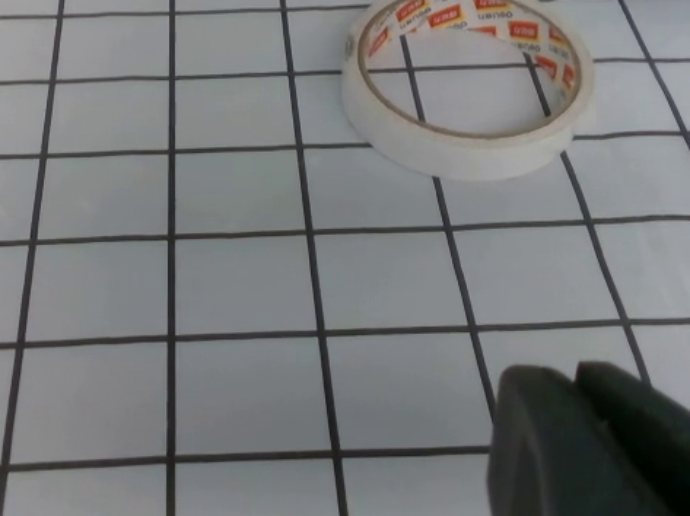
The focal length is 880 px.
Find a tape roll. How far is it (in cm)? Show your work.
Pixel: (432, 150)
Opposite edges: (343, 68), (589, 97)
Size in pixels = √((589 − 343)² + (97 − 68)²) = 248 px
True size ≈ 9.4 cm
Distance = focal length × true size ÷ size in pixels = 880 × 9.4 ÷ 248 = 33.4 cm
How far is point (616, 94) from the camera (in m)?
0.368
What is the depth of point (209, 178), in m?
0.340
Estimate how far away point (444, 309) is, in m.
0.302
